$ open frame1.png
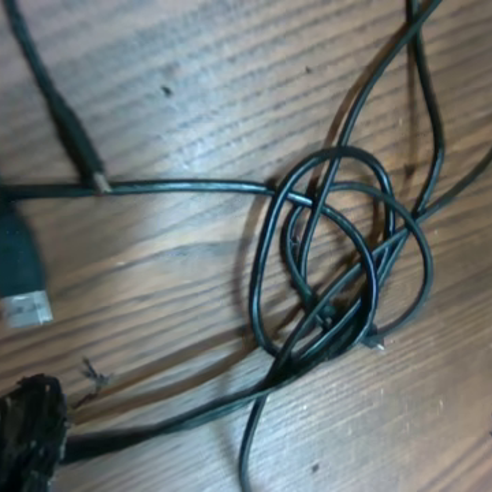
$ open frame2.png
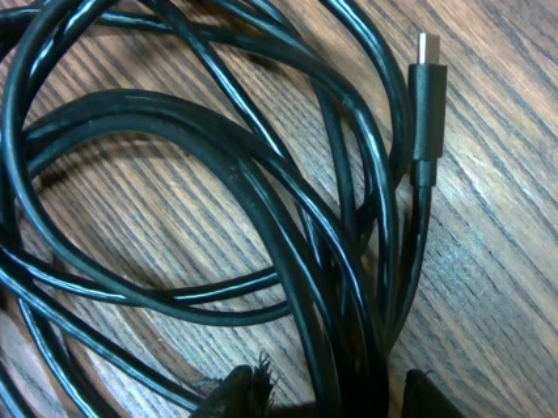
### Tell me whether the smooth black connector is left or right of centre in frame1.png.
left

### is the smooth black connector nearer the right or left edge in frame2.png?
right

